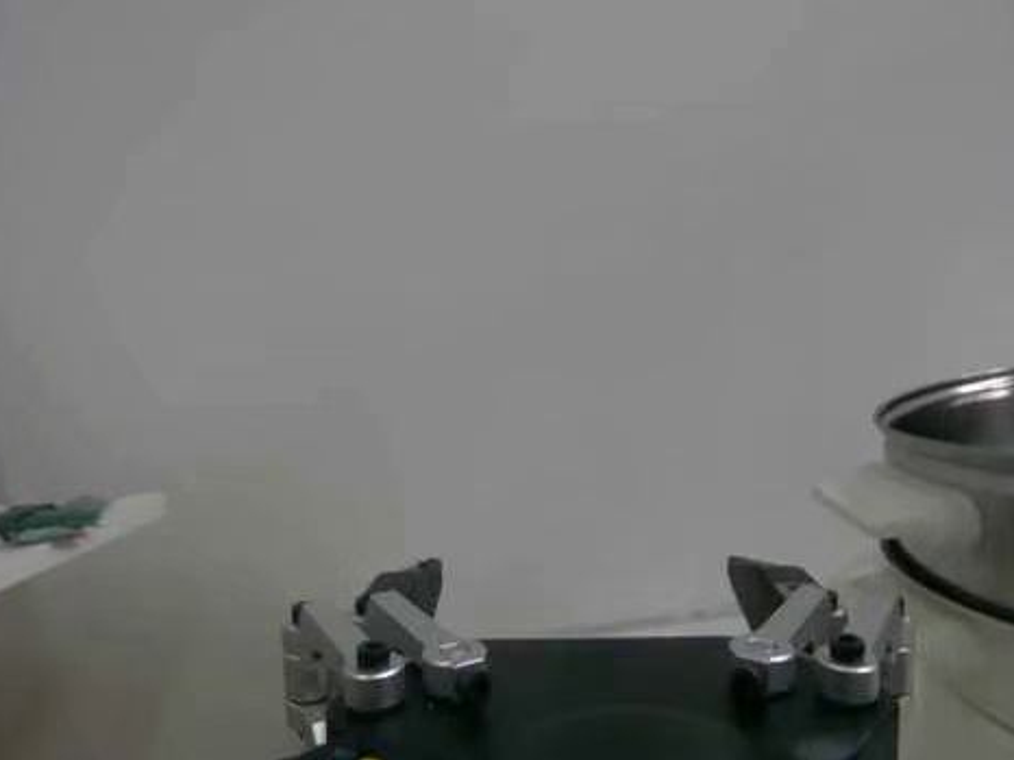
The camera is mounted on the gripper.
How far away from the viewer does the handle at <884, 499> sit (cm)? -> 34 cm.
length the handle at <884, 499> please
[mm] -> 79 mm or so.
